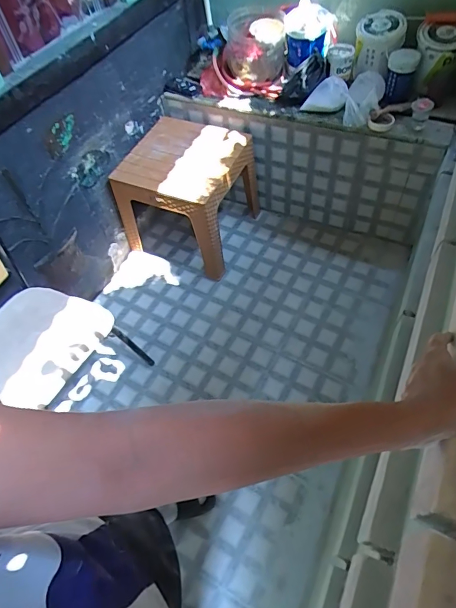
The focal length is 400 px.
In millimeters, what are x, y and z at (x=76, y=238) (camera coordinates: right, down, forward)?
(-604, -259, 1589)

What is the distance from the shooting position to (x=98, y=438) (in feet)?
0.90

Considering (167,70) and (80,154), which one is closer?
(80,154)

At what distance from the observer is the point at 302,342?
1669 mm

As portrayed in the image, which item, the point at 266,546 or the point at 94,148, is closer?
the point at 266,546

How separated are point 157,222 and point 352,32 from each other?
1155mm

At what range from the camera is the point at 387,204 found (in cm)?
174.4

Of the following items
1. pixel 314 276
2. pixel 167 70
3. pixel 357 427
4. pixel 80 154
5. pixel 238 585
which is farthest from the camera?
pixel 314 276

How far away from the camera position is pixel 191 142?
5.694 ft

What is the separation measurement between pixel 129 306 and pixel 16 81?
3.157 ft

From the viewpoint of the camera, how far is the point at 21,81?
1082 mm

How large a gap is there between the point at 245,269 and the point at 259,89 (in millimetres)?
768

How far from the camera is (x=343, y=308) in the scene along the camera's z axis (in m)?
1.74

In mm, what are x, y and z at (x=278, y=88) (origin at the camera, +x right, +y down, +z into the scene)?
(216, -927, 1716)

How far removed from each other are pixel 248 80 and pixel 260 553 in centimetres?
175.5

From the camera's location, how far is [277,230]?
2034 mm

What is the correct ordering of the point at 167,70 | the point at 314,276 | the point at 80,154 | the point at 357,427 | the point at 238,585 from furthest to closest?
1. the point at 314,276
2. the point at 167,70
3. the point at 80,154
4. the point at 238,585
5. the point at 357,427

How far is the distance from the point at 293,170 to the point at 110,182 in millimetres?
797

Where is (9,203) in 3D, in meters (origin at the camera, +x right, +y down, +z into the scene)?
(-0.673, -0.310, 1.231)

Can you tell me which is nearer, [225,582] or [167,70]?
[225,582]

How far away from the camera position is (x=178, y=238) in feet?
6.58

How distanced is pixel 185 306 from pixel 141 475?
1.53m

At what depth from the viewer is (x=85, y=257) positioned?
1676 mm
